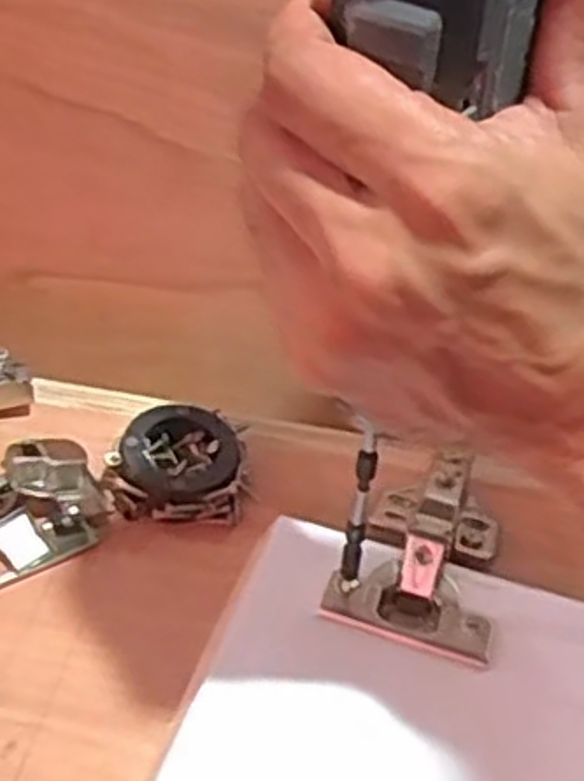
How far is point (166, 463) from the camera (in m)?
0.428
